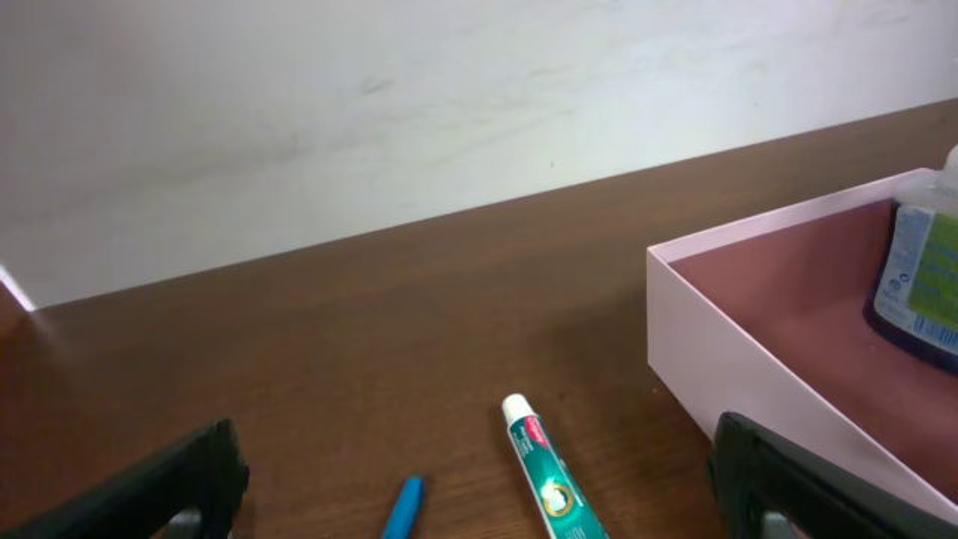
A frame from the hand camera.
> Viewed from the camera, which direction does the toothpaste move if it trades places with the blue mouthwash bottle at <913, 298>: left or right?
Right.
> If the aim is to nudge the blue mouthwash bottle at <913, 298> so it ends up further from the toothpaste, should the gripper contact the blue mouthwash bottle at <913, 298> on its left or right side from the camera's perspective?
Left.
